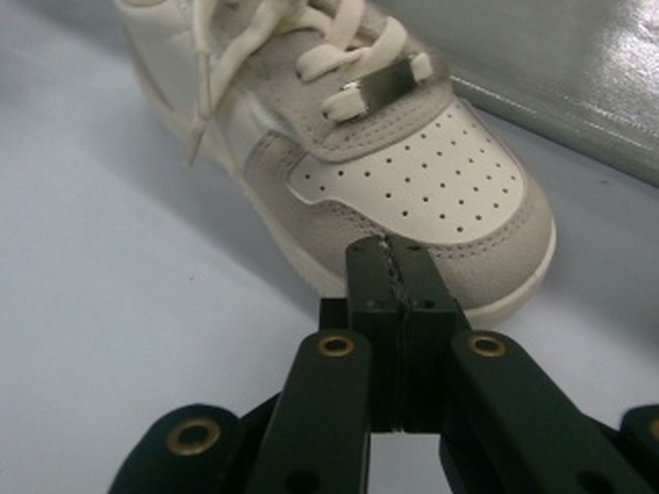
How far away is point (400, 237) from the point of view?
102 mm

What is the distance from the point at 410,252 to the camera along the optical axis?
0.096 meters

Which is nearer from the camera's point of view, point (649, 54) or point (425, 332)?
point (425, 332)

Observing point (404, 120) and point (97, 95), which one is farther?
point (97, 95)

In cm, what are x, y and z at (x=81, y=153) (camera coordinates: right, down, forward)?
(-9.5, -3.6, 17.3)

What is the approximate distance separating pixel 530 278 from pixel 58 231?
149mm

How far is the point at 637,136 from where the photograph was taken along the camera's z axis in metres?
0.166

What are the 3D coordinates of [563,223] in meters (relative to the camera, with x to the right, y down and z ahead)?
(0.080, -0.008, 0.150)

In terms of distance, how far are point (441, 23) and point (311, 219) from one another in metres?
0.156

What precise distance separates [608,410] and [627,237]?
0.061 meters

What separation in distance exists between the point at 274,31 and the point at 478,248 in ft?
0.270

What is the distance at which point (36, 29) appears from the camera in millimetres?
217

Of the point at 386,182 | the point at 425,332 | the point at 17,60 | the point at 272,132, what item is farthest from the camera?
the point at 17,60

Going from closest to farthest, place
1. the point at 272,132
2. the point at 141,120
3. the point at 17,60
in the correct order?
1. the point at 272,132
2. the point at 141,120
3. the point at 17,60

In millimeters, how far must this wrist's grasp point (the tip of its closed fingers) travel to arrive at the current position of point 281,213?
31

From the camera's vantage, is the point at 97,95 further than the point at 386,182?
Yes

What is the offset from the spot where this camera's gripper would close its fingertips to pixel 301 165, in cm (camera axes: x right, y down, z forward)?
(-2.0, -3.1, 1.2)

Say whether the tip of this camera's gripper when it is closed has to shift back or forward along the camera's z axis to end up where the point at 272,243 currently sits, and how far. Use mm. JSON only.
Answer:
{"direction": "forward", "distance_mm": 37}

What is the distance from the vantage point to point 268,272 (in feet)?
0.471

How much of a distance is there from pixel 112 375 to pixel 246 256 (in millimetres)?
51

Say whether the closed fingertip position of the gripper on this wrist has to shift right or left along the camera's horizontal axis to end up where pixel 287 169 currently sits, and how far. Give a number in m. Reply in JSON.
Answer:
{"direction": "left", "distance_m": 0.024}

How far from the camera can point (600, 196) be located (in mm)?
156

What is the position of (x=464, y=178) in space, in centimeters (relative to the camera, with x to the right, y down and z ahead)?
(3.2, -1.7, 10.6)

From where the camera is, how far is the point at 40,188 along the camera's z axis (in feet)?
0.539

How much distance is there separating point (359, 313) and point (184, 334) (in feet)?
0.245

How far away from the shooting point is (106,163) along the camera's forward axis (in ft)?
0.559

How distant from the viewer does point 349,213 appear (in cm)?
10.1
